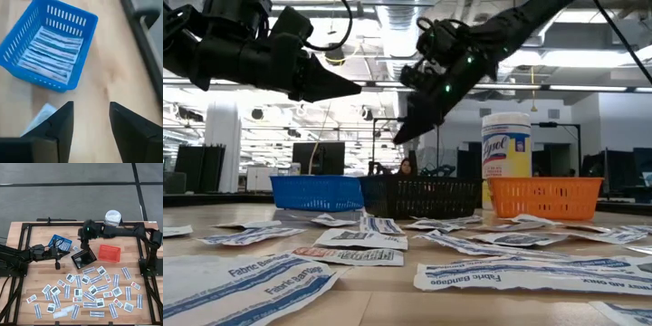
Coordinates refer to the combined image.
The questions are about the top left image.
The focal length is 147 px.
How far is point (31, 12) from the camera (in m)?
0.246
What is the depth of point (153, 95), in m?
0.278
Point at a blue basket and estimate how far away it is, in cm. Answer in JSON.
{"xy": [46, 45], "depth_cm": 27.8}
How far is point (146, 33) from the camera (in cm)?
32.8
